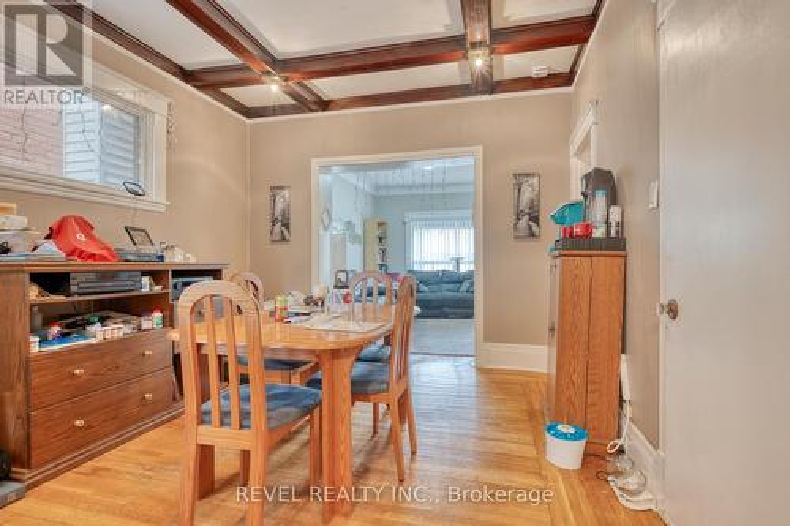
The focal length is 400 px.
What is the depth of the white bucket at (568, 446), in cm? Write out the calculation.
Opposite edges: (566, 423), (566, 469)
True size ≈ 23.6 cm
Size in pixels = 469 - 423 = 46 px
Depth = focal length · true size / size in pixels = 400 · 23.6 / 46 = 205.2 cm
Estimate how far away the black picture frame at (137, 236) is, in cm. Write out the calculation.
Opposite edges: (124, 226), (154, 245)
True size ≈ 26.7 cm
Size in pixels = √((154 - 124)² + (245 - 226)²) = 36 px
Depth = focal length · true size / size in pixels = 400 · 26.7 / 36 = 296.7 cm
